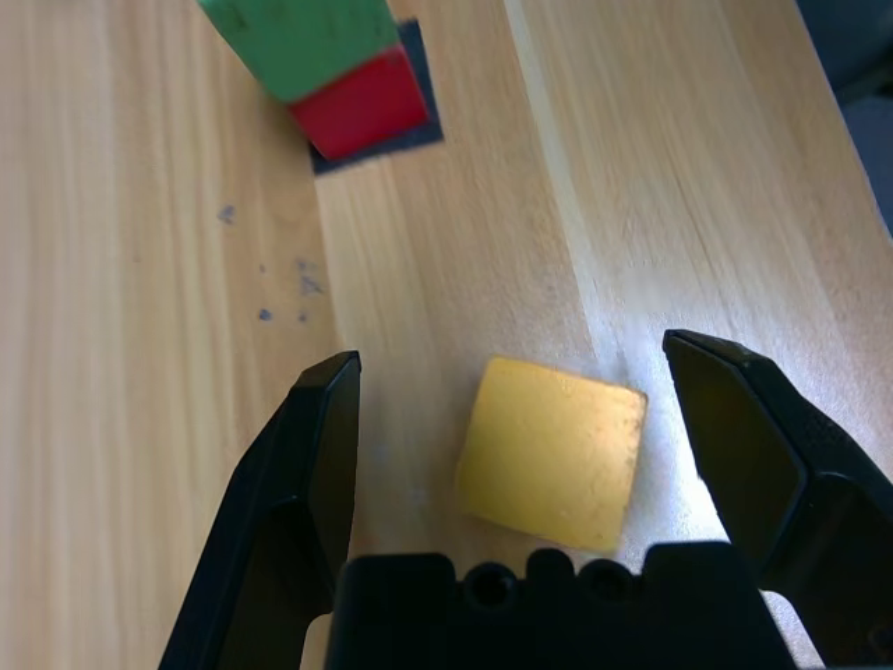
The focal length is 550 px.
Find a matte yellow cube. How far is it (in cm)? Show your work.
Position in the image: (550, 451)
Edges: (466, 433), (634, 476)
Apparent size = √((634 − 466)² + (476 − 433)²) = 173 px
True size ≈ 4.0 cm
Depth = focal length × true size ÷ apparent size = 550 × 4.0 ÷ 173 = 12.7 cm
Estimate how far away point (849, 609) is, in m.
0.073
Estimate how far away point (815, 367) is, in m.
0.162
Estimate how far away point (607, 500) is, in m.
0.127
